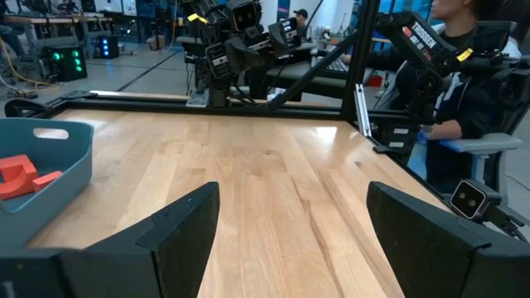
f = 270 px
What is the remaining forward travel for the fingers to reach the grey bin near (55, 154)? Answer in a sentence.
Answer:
To be level with the grey bin, the gripper must still advance 26.3 cm.
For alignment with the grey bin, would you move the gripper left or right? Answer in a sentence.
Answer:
Horizontally, the grey bin is offset from the gripper to the left.
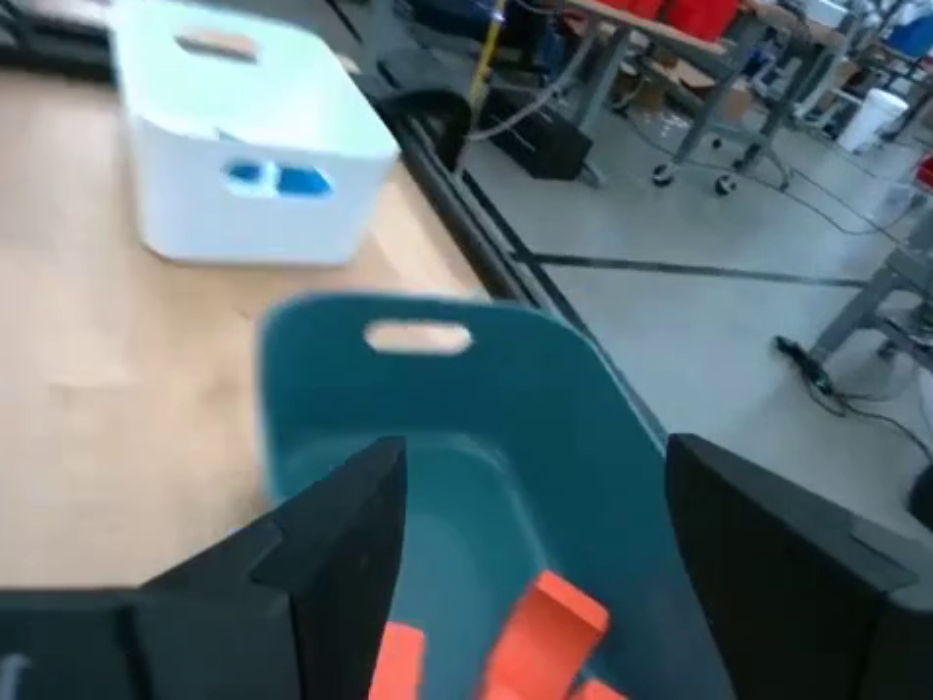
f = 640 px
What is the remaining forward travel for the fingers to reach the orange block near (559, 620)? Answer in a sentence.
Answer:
To be level with the orange block near (559, 620), the gripper must still advance 8.6 cm.
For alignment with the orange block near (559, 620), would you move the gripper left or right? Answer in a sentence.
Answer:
Horizontally, the orange block near (559, 620) is offset from the gripper to the right.
